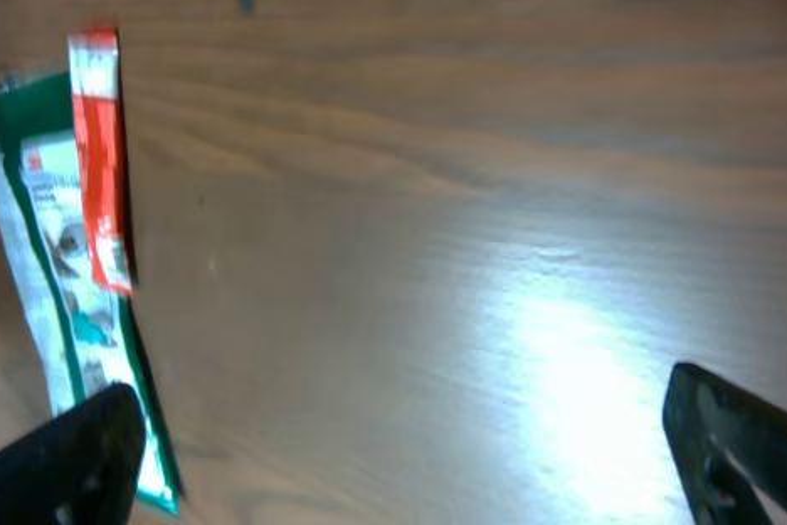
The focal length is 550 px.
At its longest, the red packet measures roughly 0.15 m.
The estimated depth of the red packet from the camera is 0.29 m.
